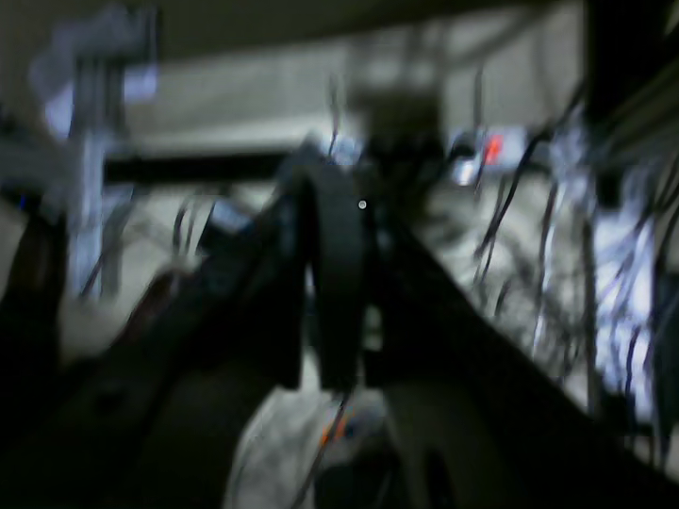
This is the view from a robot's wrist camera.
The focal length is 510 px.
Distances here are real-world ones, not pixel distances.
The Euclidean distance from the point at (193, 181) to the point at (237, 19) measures 14 centimetres.
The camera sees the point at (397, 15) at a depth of 38 centimetres.
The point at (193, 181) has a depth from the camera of 42 centimetres.
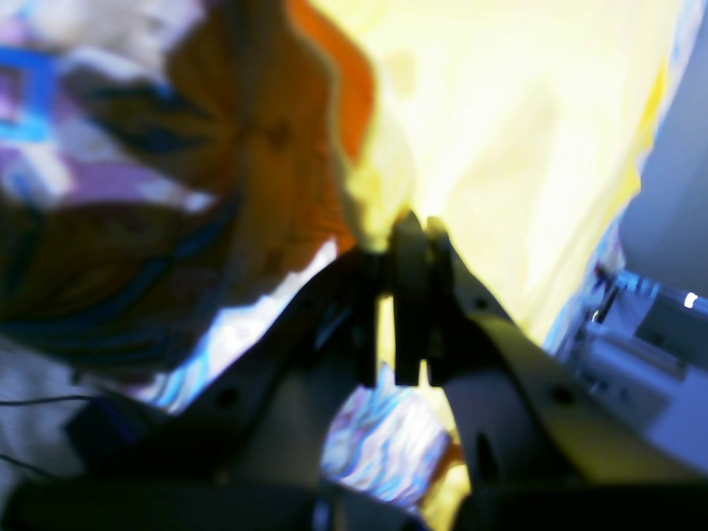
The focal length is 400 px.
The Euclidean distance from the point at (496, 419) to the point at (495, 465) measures 1 centimetre.
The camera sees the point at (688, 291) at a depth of 84 centimetres.
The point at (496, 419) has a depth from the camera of 7 centimetres.
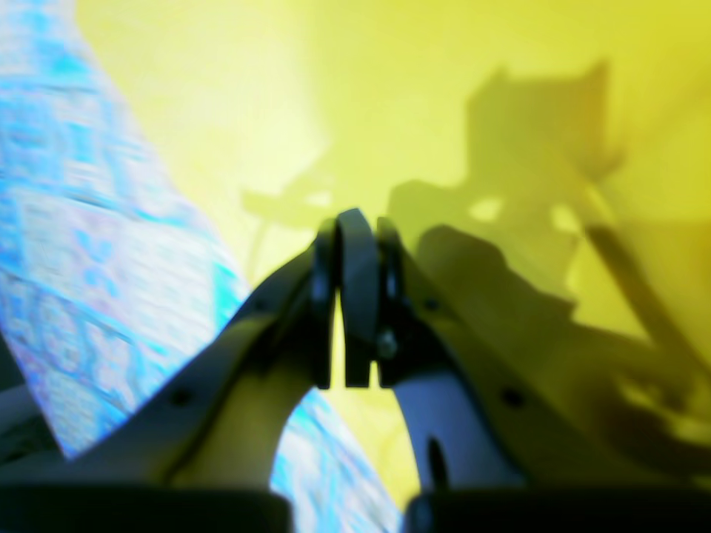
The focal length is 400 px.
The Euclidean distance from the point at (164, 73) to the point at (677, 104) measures 23 centimetres.
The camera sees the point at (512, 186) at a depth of 14 centimetres.
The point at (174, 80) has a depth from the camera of 22 centimetres.
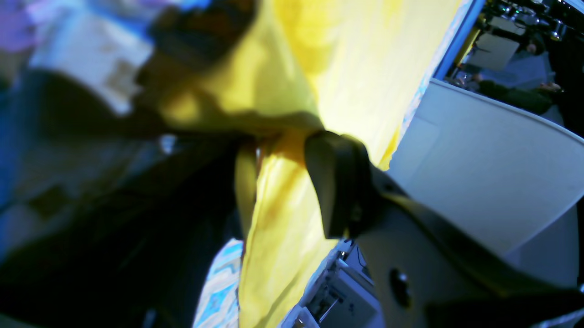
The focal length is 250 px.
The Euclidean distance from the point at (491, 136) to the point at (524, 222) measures 26 centimetres.
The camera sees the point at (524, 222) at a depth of 64 centimetres.
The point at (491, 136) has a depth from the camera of 59 centimetres.
